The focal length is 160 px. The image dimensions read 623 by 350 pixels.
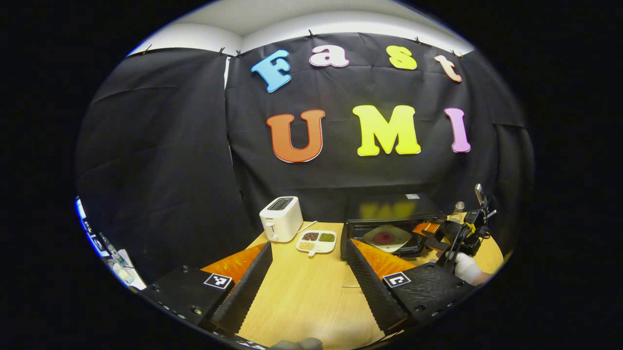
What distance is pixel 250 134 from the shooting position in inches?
29.45

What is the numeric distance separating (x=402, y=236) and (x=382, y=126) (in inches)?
22.23

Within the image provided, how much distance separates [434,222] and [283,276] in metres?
0.499

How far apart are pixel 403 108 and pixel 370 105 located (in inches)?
7.14

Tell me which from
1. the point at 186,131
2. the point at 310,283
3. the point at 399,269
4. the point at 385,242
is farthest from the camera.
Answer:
the point at 186,131

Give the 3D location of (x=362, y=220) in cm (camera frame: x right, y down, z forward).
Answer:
(14.2, 13.2, 39.6)

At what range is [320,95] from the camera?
27.00 inches

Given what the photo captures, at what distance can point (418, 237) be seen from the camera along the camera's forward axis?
0.392 meters

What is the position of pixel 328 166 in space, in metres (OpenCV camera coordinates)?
(0.089, -0.063, 0.751)

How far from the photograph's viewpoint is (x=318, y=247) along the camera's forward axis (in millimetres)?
528

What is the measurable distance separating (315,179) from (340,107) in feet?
1.403

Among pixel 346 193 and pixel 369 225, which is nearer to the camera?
pixel 369 225

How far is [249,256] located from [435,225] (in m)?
0.453

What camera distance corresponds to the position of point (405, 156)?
0.655 meters

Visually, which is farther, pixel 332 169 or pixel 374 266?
pixel 332 169

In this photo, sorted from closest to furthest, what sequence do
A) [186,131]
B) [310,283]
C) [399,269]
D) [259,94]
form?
[399,269], [310,283], [186,131], [259,94]

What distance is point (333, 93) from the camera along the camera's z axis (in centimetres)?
66.8

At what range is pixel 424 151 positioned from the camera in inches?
24.42

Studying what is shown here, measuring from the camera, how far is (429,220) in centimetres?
33.1

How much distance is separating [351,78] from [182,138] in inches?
35.43

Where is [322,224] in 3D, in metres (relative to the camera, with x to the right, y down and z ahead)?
(0.060, 0.253, 0.710)

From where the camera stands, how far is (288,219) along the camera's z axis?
0.574 metres
